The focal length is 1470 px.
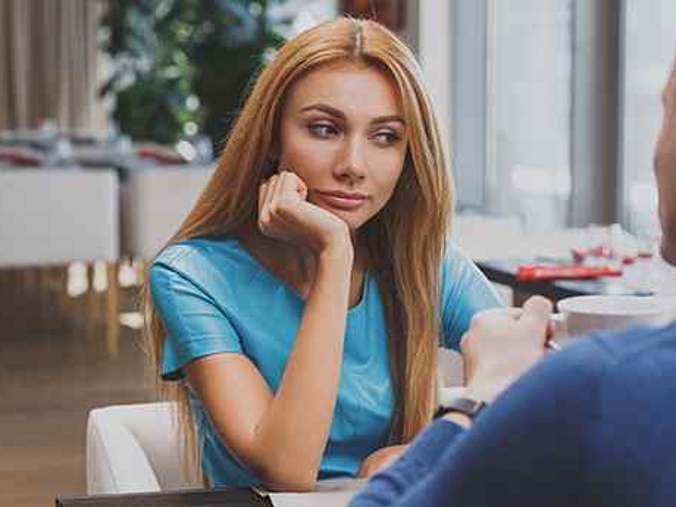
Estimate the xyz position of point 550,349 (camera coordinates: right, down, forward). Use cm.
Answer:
(17, 8, 121)

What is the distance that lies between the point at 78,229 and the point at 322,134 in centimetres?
526

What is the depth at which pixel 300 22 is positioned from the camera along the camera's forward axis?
33.5 ft

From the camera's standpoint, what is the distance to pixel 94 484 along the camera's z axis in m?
1.97

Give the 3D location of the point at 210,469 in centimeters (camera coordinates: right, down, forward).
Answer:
(-17, 29, 195)

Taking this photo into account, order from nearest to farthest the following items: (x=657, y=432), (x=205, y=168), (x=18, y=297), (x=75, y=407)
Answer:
(x=657, y=432) → (x=75, y=407) → (x=205, y=168) → (x=18, y=297)

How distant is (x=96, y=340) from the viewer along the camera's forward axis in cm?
733

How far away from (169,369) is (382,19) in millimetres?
7090

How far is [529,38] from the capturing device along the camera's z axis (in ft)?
23.4

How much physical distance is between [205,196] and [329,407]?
39 cm

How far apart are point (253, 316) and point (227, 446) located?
196mm

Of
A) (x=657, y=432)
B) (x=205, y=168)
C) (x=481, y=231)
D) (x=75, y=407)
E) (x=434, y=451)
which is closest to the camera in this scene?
(x=657, y=432)

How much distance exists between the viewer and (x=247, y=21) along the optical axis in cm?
971

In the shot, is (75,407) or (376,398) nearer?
(376,398)

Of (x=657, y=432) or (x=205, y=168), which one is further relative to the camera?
(x=205, y=168)

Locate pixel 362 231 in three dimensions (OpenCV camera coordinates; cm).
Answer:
(3, -3, 208)

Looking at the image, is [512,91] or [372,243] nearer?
[372,243]

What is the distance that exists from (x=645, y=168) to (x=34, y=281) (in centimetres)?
479

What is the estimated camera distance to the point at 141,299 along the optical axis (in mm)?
2061

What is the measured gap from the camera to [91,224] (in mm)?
7043

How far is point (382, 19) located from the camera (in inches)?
347

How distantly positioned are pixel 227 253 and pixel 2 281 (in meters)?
8.02

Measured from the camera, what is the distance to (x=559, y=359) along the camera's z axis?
2.82 ft
